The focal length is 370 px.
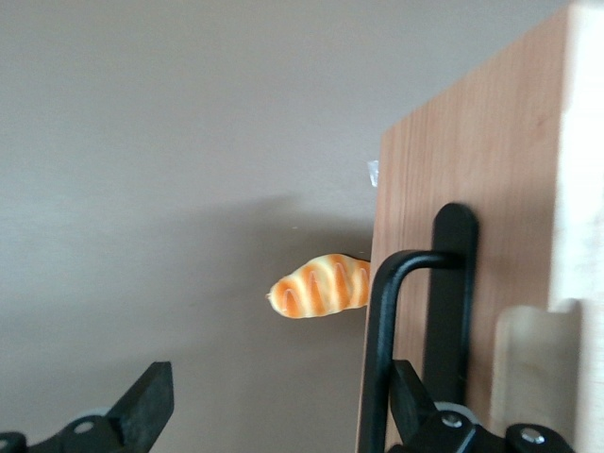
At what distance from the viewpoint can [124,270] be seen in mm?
382

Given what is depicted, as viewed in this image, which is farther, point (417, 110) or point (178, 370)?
point (178, 370)

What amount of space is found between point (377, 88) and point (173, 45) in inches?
9.26

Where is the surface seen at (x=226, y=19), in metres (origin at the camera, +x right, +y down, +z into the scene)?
(-0.088, -0.236, 0.405)

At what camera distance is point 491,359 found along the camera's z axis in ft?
0.440

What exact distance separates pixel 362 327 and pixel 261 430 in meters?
0.160

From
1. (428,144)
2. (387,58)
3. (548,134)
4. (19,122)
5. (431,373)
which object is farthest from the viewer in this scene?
(387,58)

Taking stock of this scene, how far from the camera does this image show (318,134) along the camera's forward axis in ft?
1.379

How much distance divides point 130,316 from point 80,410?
105mm

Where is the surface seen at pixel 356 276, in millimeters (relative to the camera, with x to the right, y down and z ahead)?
(55, 48, 390)

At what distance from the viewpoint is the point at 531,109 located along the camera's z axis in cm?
12.4

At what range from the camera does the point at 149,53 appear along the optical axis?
1.278ft

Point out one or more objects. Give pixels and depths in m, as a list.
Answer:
- handle bar [377,349]: 0.146 m

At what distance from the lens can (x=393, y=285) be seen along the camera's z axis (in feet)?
0.484

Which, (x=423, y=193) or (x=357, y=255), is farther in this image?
(x=357, y=255)

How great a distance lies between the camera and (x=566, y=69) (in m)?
0.113

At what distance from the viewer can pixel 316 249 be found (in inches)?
16.45

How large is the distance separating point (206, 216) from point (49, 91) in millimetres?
201
